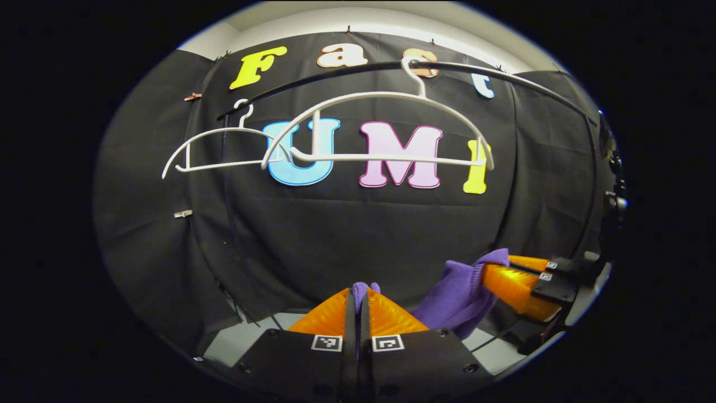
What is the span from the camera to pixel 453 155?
0.680m

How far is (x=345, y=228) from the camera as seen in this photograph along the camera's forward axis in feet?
2.416

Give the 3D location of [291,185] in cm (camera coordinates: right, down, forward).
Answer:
(-26.7, -8.3, 68.0)

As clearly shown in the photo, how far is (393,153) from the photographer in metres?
0.668

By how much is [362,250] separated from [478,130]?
34.55 inches

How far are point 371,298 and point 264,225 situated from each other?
73.7 cm

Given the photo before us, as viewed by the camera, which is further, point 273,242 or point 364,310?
point 273,242

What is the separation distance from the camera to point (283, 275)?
81.6 centimetres

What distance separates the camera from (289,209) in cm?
70.4

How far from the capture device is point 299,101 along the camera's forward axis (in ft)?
2.012

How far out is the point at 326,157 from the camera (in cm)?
18.3

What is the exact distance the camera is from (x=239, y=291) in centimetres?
79.9

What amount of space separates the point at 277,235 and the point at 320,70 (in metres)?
0.873

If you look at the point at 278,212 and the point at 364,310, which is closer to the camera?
the point at 364,310

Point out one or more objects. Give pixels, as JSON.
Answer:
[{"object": "purple ribbed knit garment", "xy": [456, 296]}]

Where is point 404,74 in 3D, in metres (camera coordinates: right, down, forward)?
(0.220, -0.688, 0.605)

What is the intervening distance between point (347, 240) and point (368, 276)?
0.862ft
